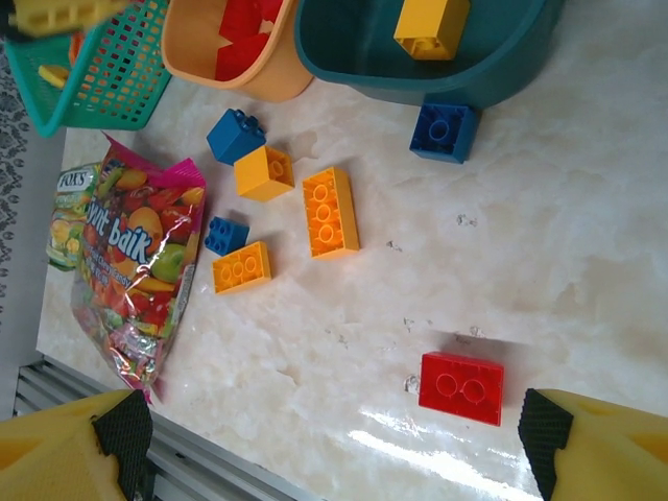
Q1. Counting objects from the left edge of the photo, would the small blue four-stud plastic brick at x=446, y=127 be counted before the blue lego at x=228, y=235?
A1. no

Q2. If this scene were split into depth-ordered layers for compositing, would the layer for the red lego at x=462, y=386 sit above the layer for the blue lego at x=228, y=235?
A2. yes

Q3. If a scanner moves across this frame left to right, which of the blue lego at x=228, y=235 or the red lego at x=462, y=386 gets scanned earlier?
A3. the blue lego

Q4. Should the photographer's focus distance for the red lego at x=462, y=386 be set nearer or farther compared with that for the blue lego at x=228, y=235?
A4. nearer

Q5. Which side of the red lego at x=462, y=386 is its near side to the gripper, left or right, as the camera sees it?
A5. left

